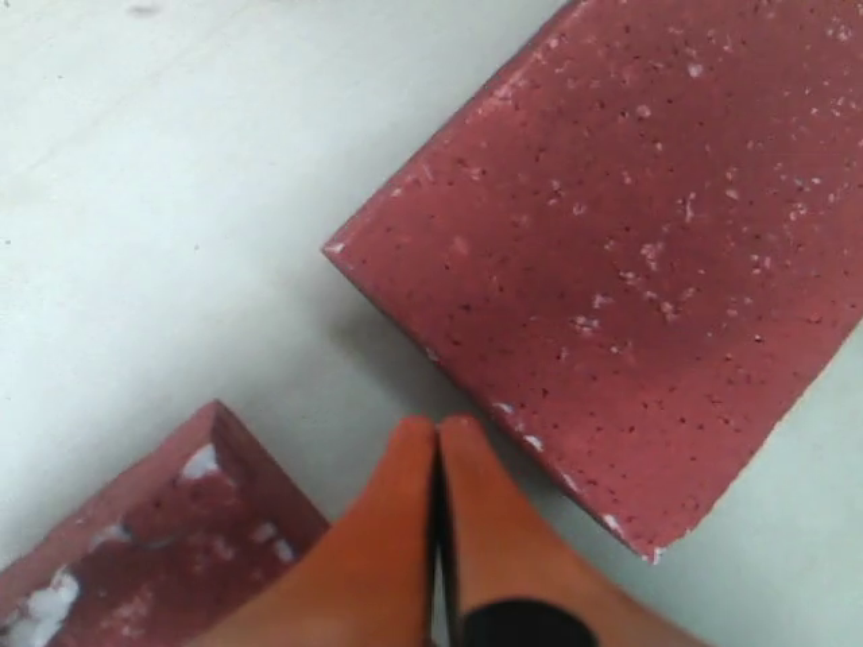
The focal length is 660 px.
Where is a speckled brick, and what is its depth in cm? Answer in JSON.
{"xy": [618, 248], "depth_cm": 16.2}
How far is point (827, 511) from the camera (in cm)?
24.6
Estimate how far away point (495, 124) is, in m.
0.154
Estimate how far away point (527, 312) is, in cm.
15.7
